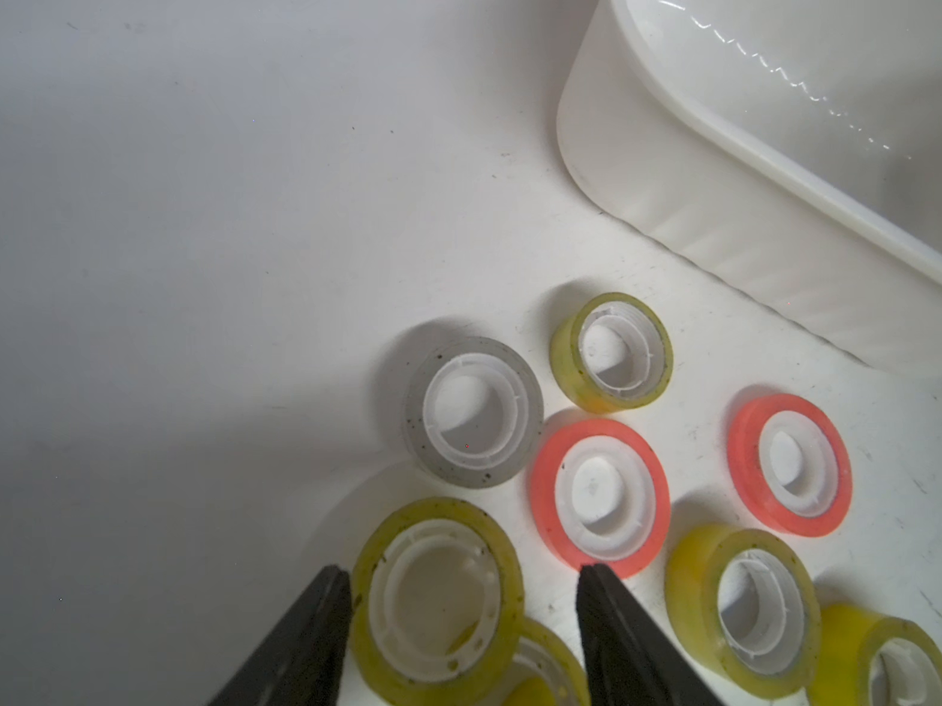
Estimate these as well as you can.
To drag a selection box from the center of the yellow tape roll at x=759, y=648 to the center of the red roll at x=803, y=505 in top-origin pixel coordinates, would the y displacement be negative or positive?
Negative.
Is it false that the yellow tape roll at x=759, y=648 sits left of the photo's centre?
Yes.
